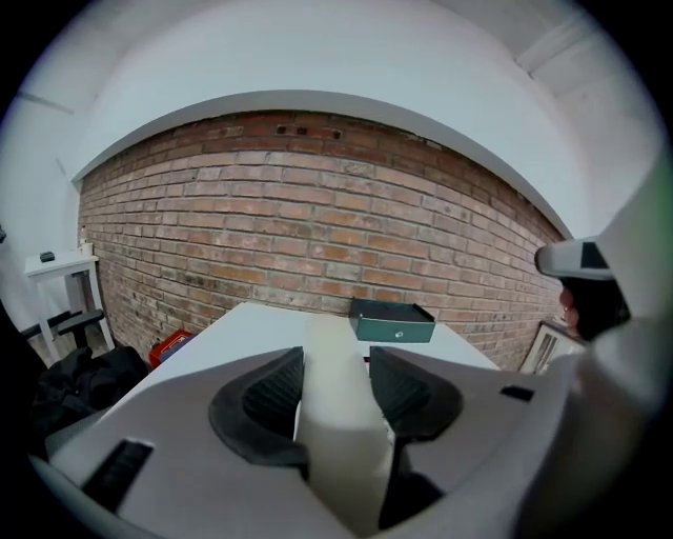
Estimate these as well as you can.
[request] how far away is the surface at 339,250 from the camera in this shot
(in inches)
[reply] approximately 20.2 inches
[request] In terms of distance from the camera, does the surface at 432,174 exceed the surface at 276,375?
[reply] yes
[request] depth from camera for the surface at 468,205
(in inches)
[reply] approximately 20.1 inches
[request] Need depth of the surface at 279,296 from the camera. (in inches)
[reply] approximately 20.8 inches
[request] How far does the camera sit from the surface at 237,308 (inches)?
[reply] approximately 18.3 inches
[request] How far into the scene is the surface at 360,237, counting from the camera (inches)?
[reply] approximately 20.1 inches
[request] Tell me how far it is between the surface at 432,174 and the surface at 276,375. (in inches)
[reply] approximately 27.4 inches
